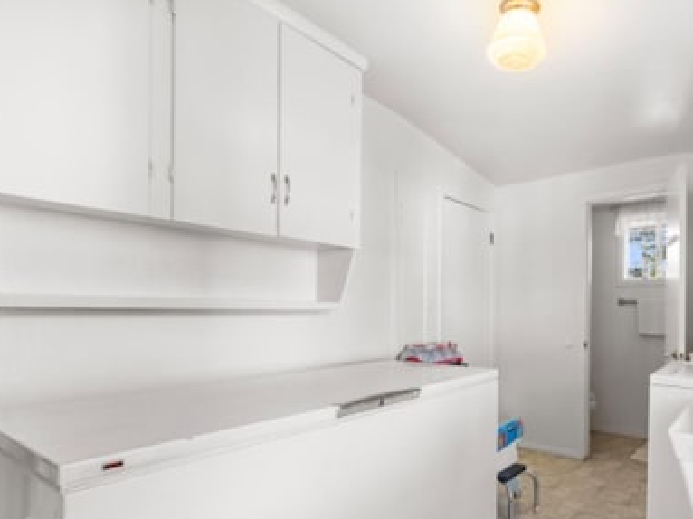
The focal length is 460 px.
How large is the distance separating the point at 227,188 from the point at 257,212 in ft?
0.46

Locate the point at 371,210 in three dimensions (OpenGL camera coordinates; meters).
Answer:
(0.18, 0.27, -2.71)

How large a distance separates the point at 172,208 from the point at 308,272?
80cm

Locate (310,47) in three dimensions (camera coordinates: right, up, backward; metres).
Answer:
(-0.12, 0.87, -2.09)

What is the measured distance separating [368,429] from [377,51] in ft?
5.66

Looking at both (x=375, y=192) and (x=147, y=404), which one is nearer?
(x=147, y=404)

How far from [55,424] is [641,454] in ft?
12.0

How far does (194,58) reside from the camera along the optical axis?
1.75 meters

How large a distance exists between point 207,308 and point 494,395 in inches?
52.2

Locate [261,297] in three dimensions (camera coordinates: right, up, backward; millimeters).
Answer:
(-349, -181, -2145)

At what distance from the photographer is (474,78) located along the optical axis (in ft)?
7.83

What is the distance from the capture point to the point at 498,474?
7.37 ft

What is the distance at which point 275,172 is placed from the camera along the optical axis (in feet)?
6.41

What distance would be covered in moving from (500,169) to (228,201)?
8.11ft

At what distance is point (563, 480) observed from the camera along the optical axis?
109 inches

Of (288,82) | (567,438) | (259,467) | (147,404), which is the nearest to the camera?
(259,467)

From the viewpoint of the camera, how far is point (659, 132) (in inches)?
107

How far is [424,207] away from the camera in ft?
10.1

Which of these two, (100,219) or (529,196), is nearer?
(100,219)

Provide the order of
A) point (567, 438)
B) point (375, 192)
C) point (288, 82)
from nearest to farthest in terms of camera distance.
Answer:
point (288, 82) < point (375, 192) < point (567, 438)

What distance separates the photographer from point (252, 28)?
6.24ft

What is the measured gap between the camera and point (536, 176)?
143 inches

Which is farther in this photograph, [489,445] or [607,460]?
[607,460]
